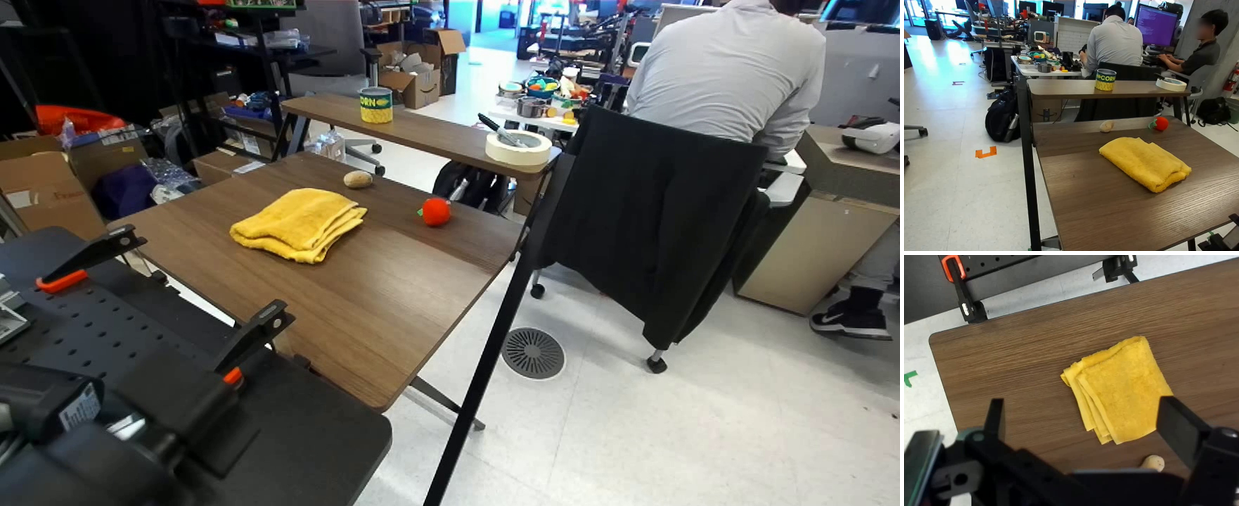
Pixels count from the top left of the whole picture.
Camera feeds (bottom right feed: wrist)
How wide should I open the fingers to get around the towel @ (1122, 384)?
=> 17.9 centimeters, roughly.
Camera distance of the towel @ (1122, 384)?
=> About 55.7 centimeters from the camera.
